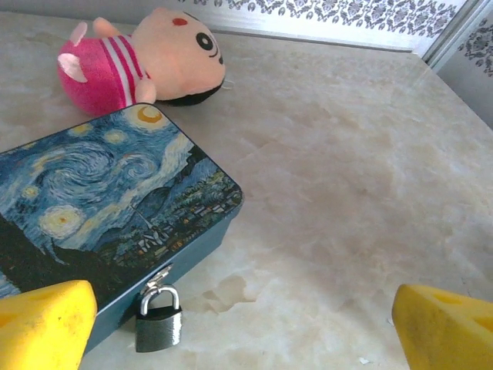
- Would the blue painted tin near (112, 200) be on the left or right hand side of a person looking over the camera's shoulder?
- Left.
- If the robot kept only the left half of the image, would the pink round toy still be visible?
- Yes.
- From the camera's perspective, if the gripper moves sideways to knock the pink round toy aside, is the gripper side farthest from the pink round toy its left or right?
- Right.
